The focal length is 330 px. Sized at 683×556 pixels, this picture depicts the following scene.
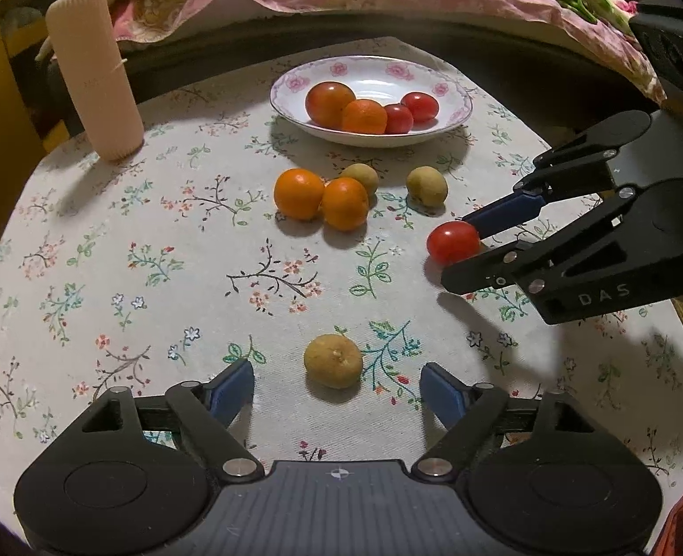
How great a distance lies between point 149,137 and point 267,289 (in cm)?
24.4

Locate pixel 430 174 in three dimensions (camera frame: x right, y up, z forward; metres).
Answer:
(0.058, 0.068, 0.204)

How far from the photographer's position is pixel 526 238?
0.204m

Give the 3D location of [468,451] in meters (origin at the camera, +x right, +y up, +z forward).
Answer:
(0.028, -0.038, 0.062)

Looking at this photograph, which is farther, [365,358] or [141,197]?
[141,197]

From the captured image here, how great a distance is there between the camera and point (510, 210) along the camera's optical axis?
0.165 metres

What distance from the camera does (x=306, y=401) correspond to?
0.147 meters

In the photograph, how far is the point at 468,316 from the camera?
0.567 ft

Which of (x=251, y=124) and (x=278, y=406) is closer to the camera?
(x=278, y=406)

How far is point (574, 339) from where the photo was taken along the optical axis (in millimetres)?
161

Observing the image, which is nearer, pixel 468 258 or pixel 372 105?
pixel 468 258

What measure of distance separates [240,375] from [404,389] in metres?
0.077

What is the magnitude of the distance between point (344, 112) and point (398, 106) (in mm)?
46

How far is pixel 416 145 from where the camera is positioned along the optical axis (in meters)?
0.260

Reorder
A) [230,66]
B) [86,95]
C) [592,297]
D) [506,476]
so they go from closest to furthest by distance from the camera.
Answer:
1. [506,476]
2. [592,297]
3. [86,95]
4. [230,66]

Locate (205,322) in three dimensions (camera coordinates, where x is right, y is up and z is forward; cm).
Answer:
(-7.4, -2.4, 16.8)

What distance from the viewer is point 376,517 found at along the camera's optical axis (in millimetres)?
43

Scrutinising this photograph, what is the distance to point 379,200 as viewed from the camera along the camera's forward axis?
0.727 ft

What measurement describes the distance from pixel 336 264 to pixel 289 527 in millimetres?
158

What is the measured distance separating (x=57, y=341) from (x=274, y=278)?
155 mm

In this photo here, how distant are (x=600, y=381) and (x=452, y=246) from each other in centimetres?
12.6

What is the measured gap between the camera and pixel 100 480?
4.1 centimetres

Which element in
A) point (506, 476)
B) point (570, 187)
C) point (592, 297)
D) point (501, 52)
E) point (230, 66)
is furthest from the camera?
point (501, 52)
